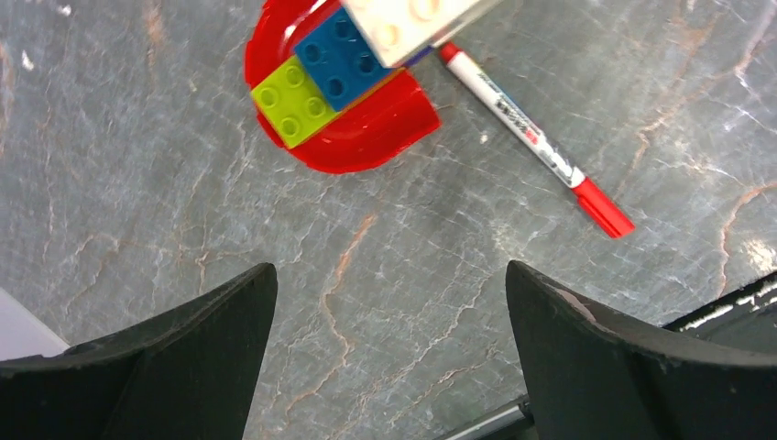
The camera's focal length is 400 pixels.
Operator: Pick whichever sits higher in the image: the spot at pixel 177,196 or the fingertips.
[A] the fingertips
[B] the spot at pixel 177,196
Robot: [B]
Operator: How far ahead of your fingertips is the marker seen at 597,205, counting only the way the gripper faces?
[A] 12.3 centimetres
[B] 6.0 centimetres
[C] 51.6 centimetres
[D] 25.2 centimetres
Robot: [B]
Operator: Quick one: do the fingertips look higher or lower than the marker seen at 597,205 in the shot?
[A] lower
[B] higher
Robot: [A]
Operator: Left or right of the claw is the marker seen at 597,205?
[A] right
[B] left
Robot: [A]
